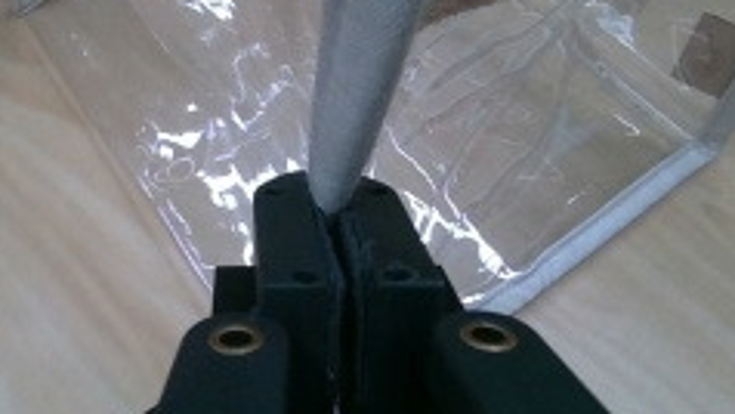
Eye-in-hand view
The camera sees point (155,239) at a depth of twenty-four centimetres.
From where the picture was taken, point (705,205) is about twenty-eight centimetres away.
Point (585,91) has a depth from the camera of thirty centimetres.
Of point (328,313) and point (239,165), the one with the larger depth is point (239,165).
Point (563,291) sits twenty-five centimetres from the camera.
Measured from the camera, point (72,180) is twenty-five centimetres away.
